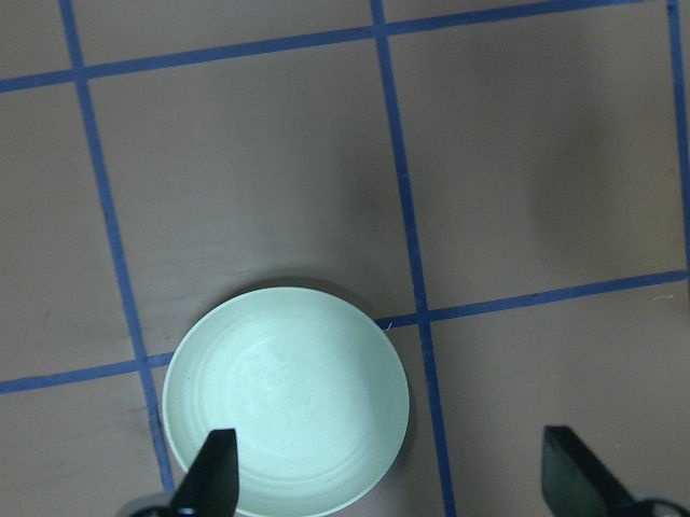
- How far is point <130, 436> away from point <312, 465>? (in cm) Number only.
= 15.9
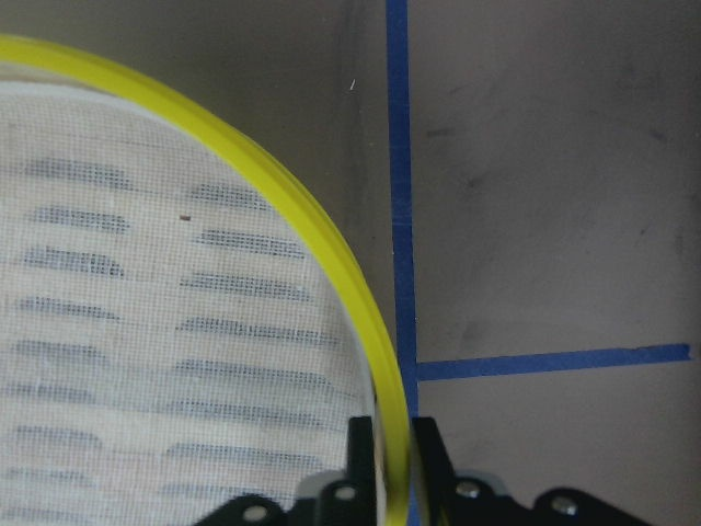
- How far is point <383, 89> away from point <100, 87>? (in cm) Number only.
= 14.6
